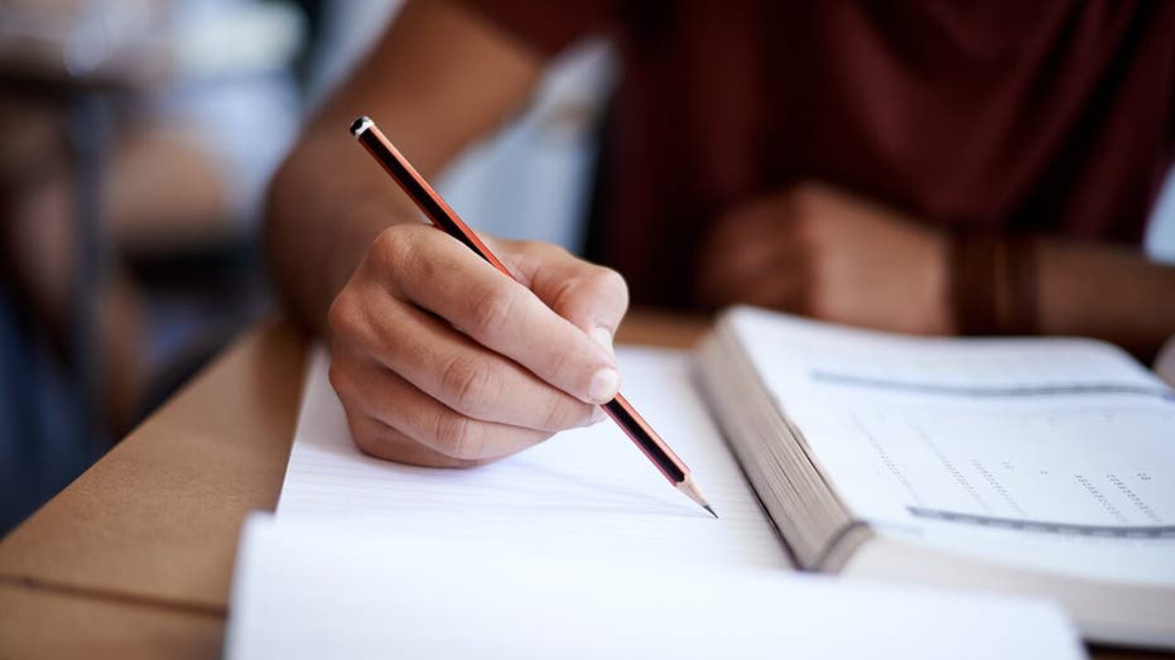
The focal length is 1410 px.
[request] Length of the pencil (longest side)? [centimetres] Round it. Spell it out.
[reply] seventeen centimetres
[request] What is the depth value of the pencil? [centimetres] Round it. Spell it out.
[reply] forty-seven centimetres
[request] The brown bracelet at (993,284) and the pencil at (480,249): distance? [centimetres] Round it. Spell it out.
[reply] thirty centimetres
